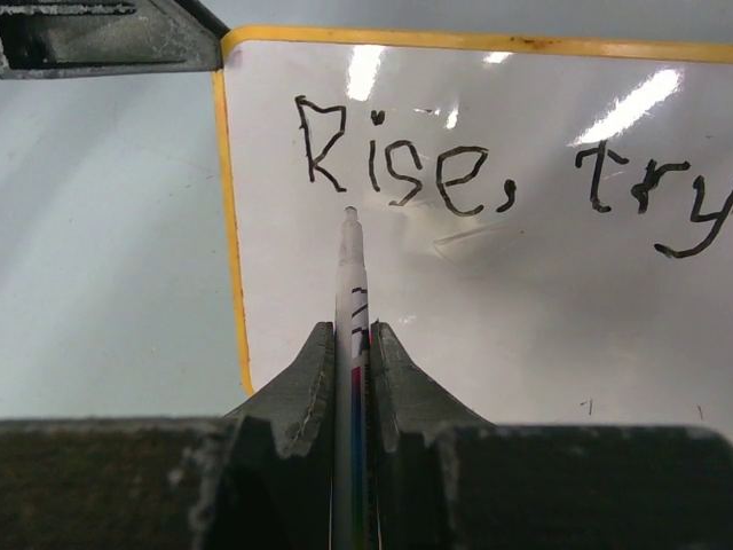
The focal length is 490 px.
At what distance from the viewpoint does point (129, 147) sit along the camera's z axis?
1.418 feet

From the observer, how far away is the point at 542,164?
194 mm

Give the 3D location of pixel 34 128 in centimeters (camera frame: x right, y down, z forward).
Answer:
(-32.0, -14.1, 46.4)

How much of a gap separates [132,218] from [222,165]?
0.678ft

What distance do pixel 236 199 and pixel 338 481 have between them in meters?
0.175

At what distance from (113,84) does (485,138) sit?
16.54 inches

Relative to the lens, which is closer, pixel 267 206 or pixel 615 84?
pixel 615 84

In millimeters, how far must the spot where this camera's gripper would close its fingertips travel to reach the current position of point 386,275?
90

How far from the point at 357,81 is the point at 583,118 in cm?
8.9

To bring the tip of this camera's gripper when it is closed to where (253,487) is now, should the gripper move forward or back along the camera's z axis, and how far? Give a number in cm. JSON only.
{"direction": "back", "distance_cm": 10.6}

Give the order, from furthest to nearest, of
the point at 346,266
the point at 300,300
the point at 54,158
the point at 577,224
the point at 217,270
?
the point at 54,158
the point at 217,270
the point at 300,300
the point at 577,224
the point at 346,266

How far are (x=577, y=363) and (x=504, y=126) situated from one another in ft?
0.372

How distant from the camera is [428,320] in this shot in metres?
0.240

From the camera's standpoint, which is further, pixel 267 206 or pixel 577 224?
pixel 267 206

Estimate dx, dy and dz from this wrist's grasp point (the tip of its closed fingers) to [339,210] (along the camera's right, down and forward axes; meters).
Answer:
(-0.009, -0.048, 0.080)

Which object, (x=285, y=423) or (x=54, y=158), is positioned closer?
(x=285, y=423)

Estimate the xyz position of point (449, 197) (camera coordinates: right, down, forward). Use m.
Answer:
(0.035, -0.033, 0.211)

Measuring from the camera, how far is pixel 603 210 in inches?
7.69

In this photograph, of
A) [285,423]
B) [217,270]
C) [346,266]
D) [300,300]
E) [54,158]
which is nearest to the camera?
[285,423]

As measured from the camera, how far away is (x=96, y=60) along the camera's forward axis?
201mm

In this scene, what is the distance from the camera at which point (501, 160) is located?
198 mm

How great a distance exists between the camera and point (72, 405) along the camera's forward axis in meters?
0.342

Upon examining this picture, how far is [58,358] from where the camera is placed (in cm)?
35.9

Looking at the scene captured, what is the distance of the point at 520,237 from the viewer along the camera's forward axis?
20.9 centimetres

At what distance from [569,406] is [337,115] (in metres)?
0.174

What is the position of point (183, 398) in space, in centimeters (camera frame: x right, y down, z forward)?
(-12.4, 8.4, 33.1)

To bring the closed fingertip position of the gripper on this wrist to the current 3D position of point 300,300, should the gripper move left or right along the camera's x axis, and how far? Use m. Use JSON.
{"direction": "left", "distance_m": 0.031}
